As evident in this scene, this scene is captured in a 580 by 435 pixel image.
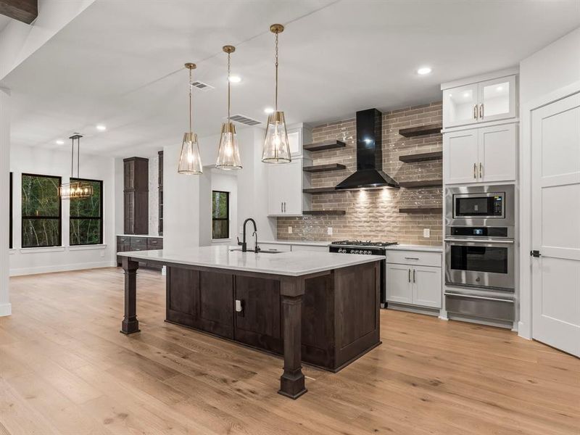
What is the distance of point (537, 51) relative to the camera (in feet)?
11.8

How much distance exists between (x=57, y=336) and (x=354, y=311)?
3.06 meters

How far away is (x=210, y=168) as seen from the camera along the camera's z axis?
7336 millimetres

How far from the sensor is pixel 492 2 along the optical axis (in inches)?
110

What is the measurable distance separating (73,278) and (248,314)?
5891 mm

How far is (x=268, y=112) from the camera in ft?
18.1

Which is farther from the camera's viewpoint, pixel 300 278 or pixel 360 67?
pixel 360 67

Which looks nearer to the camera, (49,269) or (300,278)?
(300,278)

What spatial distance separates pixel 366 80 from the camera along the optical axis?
14.0 ft

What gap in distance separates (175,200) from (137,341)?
14.8 ft

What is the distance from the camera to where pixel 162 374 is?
2.81 meters

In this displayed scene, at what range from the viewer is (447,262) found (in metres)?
4.38

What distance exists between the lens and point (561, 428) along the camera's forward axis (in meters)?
2.08

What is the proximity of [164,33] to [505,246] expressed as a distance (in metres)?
4.07

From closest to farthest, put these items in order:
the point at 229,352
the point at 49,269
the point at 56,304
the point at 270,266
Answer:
1. the point at 270,266
2. the point at 229,352
3. the point at 56,304
4. the point at 49,269

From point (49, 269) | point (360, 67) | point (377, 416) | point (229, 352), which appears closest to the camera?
point (377, 416)

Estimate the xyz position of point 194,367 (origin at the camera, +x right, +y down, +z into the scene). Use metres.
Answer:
(-0.77, 1.21, 2.95)

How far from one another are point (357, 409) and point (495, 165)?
10.4ft

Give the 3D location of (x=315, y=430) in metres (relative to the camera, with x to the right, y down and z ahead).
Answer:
(0.14, 1.20, 2.06)

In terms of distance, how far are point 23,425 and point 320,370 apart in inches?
76.9

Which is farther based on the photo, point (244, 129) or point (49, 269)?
point (49, 269)

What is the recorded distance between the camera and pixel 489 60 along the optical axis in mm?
3783

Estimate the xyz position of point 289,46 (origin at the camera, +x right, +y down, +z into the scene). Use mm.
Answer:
(-3, -1625, 3451)
